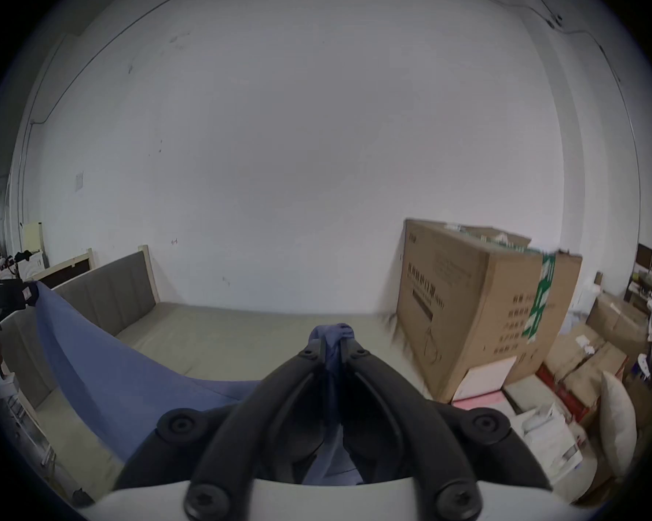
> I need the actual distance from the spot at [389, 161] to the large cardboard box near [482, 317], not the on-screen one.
29.6 inches
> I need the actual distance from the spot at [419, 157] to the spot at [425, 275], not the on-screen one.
21.9 inches
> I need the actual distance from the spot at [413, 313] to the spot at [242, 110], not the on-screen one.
48.6 inches
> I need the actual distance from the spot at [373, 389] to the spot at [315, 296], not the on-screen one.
39.4 inches
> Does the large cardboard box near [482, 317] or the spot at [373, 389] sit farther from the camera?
the large cardboard box near [482, 317]
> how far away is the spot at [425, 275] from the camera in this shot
28.0 inches
